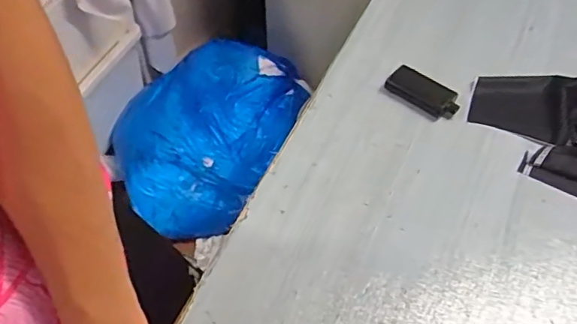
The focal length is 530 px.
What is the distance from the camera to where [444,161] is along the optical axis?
64.9 cm

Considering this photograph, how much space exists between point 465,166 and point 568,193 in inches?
4.86

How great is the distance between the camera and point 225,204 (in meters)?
1.32

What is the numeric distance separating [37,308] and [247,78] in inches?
40.47

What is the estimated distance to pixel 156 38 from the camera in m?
1.56

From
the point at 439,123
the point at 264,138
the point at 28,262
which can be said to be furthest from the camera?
the point at 264,138

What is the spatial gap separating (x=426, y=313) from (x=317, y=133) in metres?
0.26

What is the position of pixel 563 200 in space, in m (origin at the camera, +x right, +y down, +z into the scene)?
(0.322, 0.045, 0.623)

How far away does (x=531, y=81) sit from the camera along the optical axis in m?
0.73

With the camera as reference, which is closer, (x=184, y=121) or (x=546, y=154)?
(x=546, y=154)

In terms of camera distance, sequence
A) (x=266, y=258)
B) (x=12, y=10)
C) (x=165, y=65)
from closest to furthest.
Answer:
1. (x=12, y=10)
2. (x=266, y=258)
3. (x=165, y=65)

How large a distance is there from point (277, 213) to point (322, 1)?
1155 millimetres

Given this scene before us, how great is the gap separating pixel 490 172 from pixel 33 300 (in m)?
0.51

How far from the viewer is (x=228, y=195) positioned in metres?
1.31

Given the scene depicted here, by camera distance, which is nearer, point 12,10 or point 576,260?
point 12,10

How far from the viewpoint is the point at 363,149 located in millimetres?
660

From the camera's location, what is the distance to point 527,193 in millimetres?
622

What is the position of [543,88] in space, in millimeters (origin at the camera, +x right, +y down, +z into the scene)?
(342, -98, 713)

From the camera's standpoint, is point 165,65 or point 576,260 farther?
point 165,65

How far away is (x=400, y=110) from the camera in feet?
2.29

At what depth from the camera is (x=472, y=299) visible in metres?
0.54

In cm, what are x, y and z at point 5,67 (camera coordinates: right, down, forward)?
(-13.5, -4.5, 25.3)

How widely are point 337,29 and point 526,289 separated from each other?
4.200 feet
